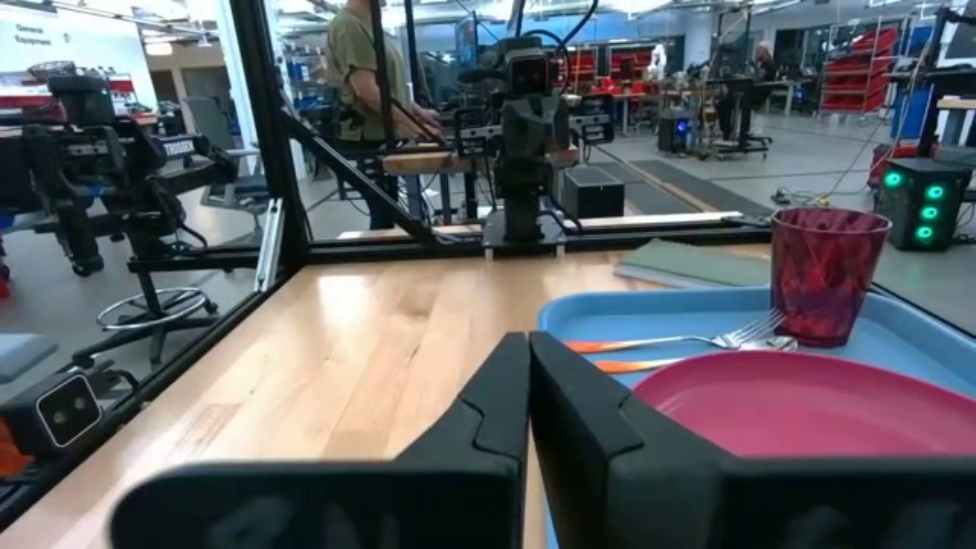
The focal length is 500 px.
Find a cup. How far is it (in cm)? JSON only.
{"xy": [828, 238], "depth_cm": 42.3}
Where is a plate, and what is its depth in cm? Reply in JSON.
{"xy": [778, 404], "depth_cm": 35.7}
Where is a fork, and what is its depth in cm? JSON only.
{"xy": [757, 328], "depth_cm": 49.3}
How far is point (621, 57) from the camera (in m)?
4.92
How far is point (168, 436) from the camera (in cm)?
38.2
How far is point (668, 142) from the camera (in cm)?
504.9
